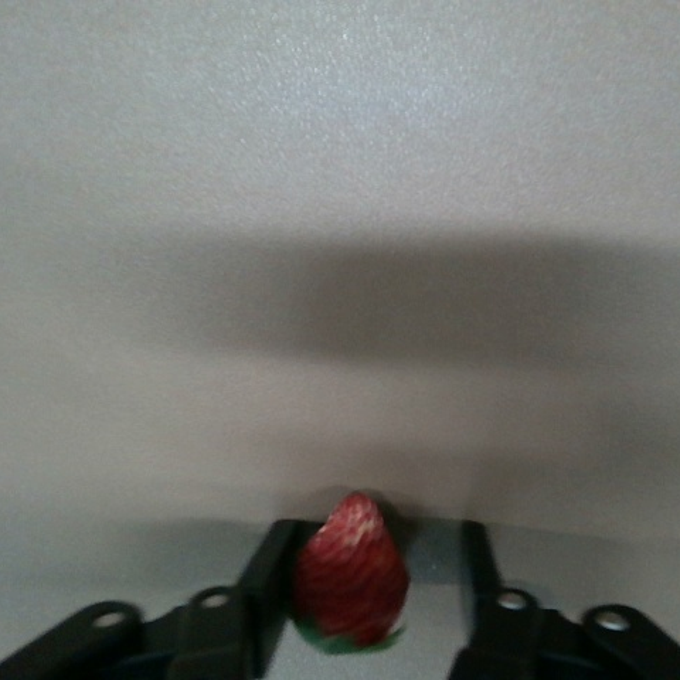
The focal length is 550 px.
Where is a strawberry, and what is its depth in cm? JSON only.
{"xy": [350, 567], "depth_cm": 12.4}
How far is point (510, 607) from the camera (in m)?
0.11
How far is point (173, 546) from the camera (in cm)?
15.3
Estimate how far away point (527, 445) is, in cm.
14.1
